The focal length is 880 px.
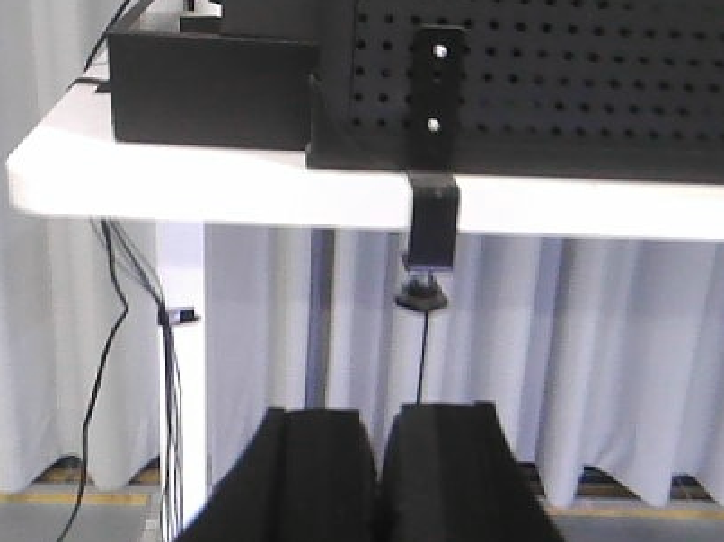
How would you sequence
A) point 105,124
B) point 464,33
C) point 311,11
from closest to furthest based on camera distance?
point 464,33 < point 311,11 < point 105,124

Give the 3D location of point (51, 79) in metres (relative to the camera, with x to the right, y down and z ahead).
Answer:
(-0.440, -0.272, 1.256)

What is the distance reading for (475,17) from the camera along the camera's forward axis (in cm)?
52.0

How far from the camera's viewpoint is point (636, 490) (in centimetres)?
156.7

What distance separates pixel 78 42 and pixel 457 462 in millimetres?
1233

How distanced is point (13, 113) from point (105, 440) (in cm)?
55.3

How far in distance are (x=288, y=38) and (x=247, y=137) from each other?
70 mm

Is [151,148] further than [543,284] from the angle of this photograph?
No

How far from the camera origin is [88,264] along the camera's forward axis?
1.356 metres

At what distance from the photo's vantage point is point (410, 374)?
1.424 metres

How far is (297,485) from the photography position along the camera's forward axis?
0.336 feet

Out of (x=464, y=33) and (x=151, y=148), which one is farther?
(x=151, y=148)

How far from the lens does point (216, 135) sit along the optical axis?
0.578 metres

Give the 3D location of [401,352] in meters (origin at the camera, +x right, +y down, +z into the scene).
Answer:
(0.064, 0.130, 1.408)

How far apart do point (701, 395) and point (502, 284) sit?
0.441 metres

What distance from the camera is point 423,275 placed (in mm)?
579

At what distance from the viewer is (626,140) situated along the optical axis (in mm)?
559

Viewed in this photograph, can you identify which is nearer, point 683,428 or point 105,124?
point 105,124

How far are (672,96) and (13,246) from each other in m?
1.081

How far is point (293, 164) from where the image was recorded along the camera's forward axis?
0.567m

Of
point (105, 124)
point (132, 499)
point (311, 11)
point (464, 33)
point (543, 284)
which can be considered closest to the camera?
point (464, 33)

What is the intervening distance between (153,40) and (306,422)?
48.1 cm

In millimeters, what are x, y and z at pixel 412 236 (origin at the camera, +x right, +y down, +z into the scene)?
(31, -22, 542)
